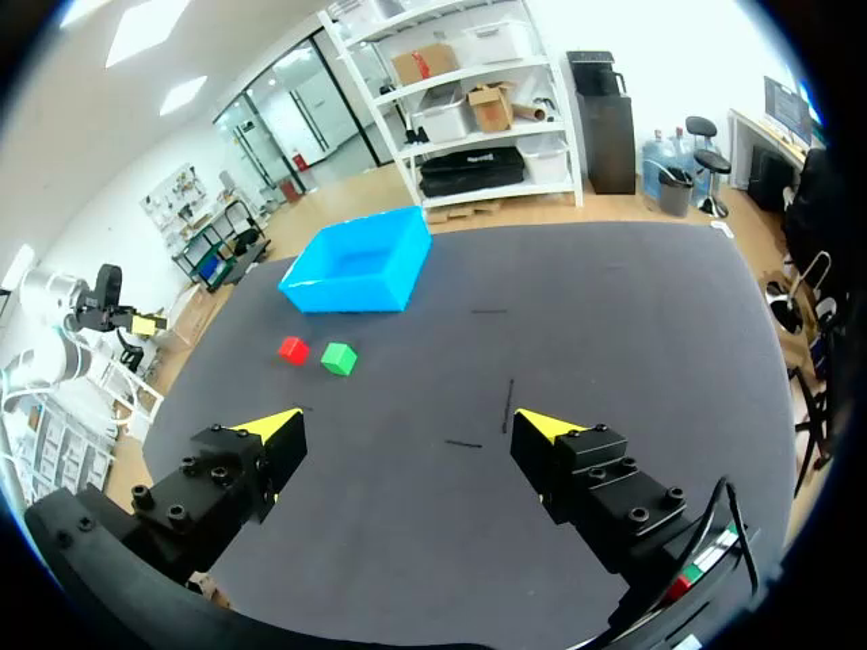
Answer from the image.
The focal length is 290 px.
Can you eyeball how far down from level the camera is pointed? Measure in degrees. 47 degrees
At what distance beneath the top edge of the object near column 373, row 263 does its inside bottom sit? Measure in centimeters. 7 cm
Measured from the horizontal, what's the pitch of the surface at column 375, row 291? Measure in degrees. 88 degrees
